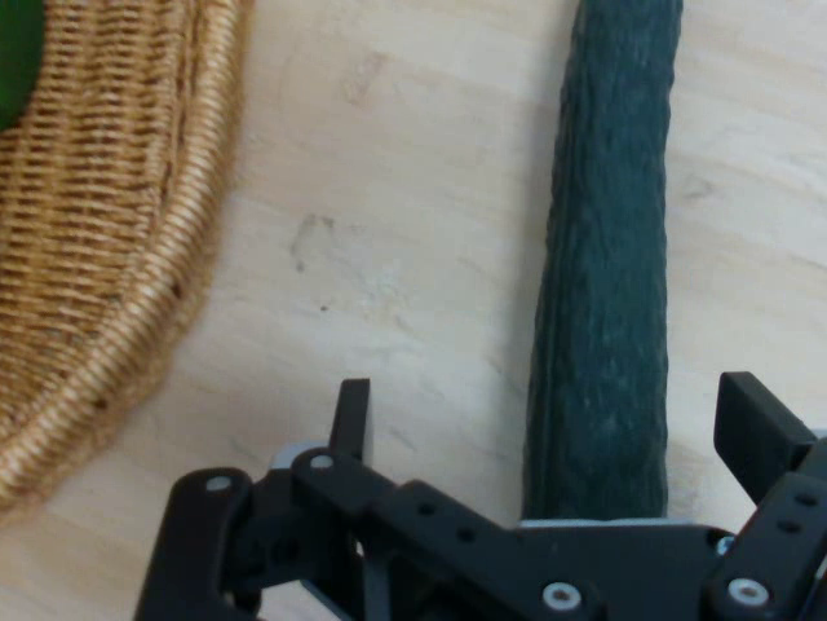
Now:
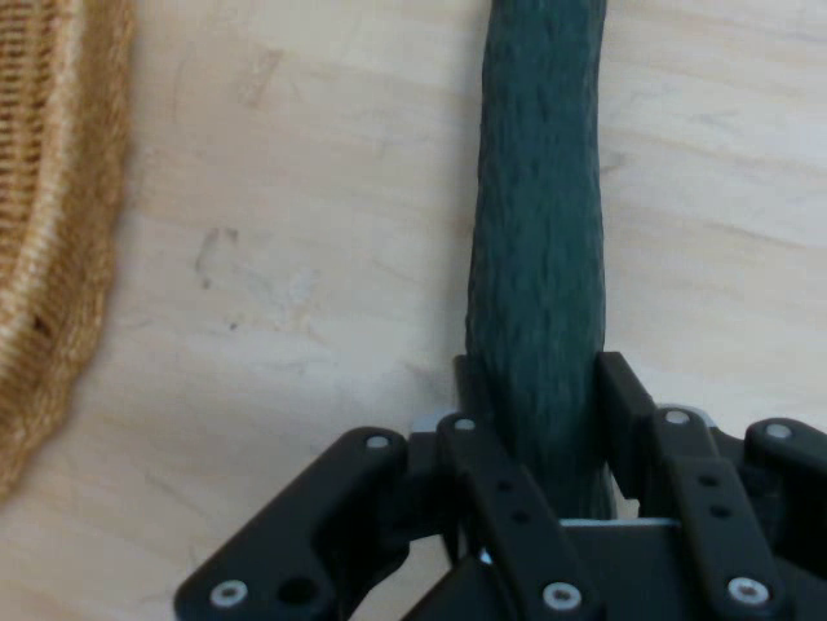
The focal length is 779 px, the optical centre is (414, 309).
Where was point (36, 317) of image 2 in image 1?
[176, 281]
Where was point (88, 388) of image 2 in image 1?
[181, 355]
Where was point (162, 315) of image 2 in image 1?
[256, 292]
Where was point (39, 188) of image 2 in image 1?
[186, 162]
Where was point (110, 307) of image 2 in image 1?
[207, 280]
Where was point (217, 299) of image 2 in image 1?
[310, 283]
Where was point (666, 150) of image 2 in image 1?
[752, 182]
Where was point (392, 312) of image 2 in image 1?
[477, 311]
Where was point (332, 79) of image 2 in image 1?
[434, 85]
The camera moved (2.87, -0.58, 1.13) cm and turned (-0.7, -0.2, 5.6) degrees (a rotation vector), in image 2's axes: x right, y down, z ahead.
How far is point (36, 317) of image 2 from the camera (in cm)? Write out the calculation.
In image 1: (176, 281)
Lens distortion: small
Without the rotation = (176, 281) rotated by (0.7, 0.2, -5.6) degrees = (177, 295)
Shift in x = 177 - 36 = 141 px
Pixels from centre = 177 - 414 = -237 px
Depth = (focal length × move right - pixels from centre × move ahead) / shift = (779 × 2.87 - (-237) × 1.13) / 141 = (2235.73 - (-267.81)) / 141 = 2503.54 / 141 = 17.8 cm
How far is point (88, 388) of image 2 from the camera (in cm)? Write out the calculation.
In image 1: (181, 355)
Lens distortion: small
Without the rotation = (181, 355) rotated by (0.7, 0.2, -5.6) degrees = (189, 368)
Shift in x = 189 - 88 = 101 px
Pixels from centre = 189 - 414 = -225 px
Depth = (focal length × move right - pixels from centre × move ahead) / shift = (779 × 2.87 - (-225) × 1.13) / 101 = (2235.73 - (-254.25)) / 101 = 2489.98 / 101 = 24.7 cm
